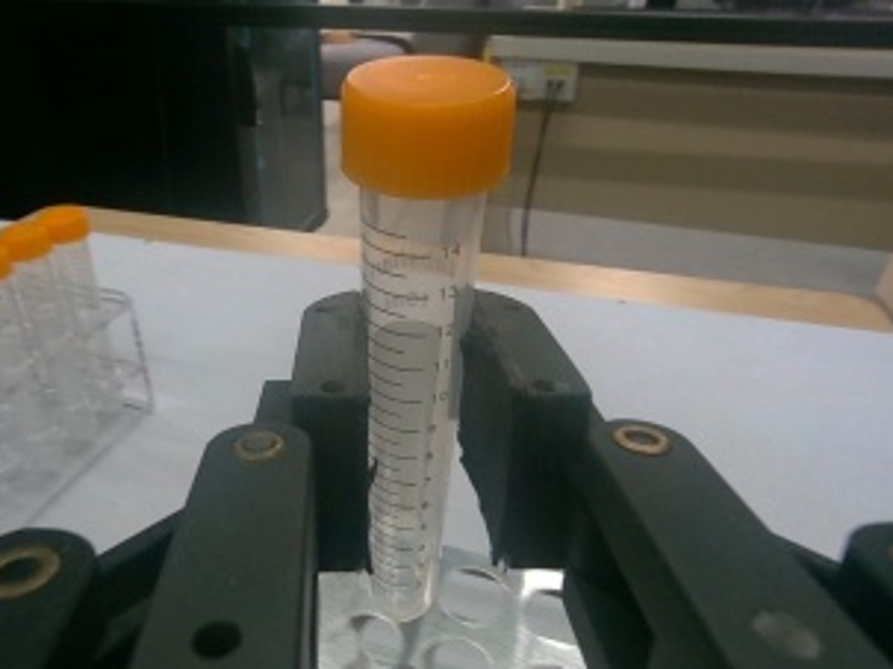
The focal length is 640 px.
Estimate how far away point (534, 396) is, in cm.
7.5
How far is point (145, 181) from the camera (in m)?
1.493
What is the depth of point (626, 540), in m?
0.063
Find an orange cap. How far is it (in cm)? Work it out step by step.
Pixel: (425, 104)
Edge pixels: (343, 128), (511, 128)
Span in pixels = 511 − 343 = 168 px
Real span ≈ 2.0 cm
Depth = focal length × real span / span in pixels = 640 × 2.0 / 168 = 7.6 cm
